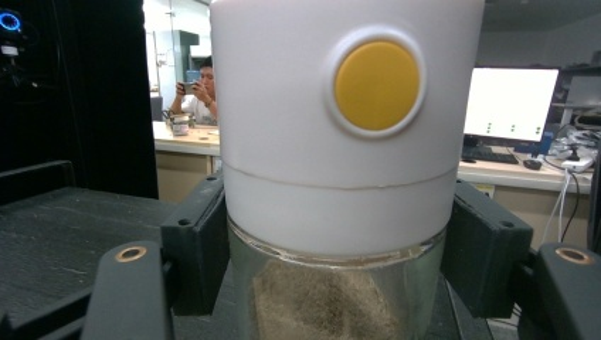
Prompt: Less than 200 cm between the lens and the spot at <31, 37>?
[A] No [B] Yes
Response: B

Prompt: Tell me if the spot at <194, 34> is beyond 920 cm from the camera.
[A] Yes [B] No
Response: B

Prompt: Estimate how far the spot at <363, 223> lies from the spot at <248, 316> in the physical scene.
[A] 4.2 cm [B] 2.6 cm
Response: A

Prompt: What's the depth of the spot at <264, 207> in this frame?
[A] 3.1 cm [B] 6.5 cm
Response: B

Prompt: From the camera, how far is the spot at <287, 252>?
[A] 3.7 cm [B] 6.6 cm
Response: B

